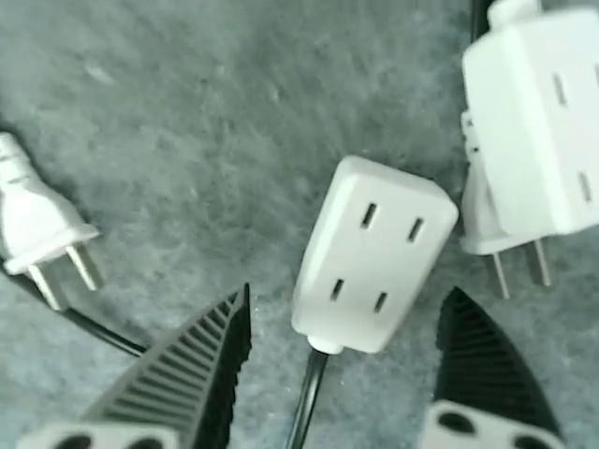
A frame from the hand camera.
Going by depth from the camera, is the loose white two-prong plug @ x=37, y=224 the nearer one relative to the spot at x=582, y=179? Answer: No.
I need to know if the spot at x=181, y=257 is closer than 30 cm to the camera. Answer: Yes.
Please report the distance between the lens and the white outlet socket @ x=374, y=253. Use cm. Reply in plain English. Answer: I'd estimate 10.4 cm.
How far away from the viewer does the spot at x=376, y=30 sit in cm? Reply in plain English. Answer: I'd estimate 9.3 cm.
Can you tell me whether the spot at x=84, y=282 or the spot at x=506, y=60 is closer to the camera? Reply in plain English. Answer: I'd say the spot at x=506, y=60.
